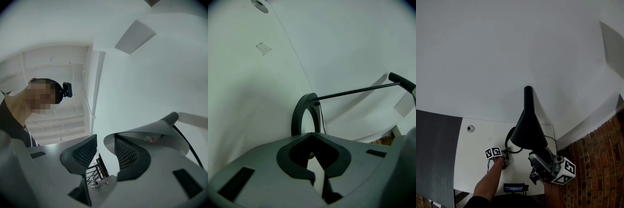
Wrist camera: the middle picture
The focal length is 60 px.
Can you tell how far the thin straight rod at [355, 91] is from the camera? Tell me briefly. Answer: Its depth is about 174 millimeters.
Can you tell how far point [337, 115] is from the camera? Tell me briefly. Answer: Its depth is about 382 millimeters.
Can you tell how far point [364, 70] is from the camera? Tell me briefly. Answer: Its depth is about 200 millimeters.
Can you tell how far point [341, 116] is from the camera? Tell me briefly. Answer: Its depth is about 390 millimeters.
Can you tell how far point [345, 101] is from the camera? Tell me briefly. Answer: Its depth is about 313 millimeters.
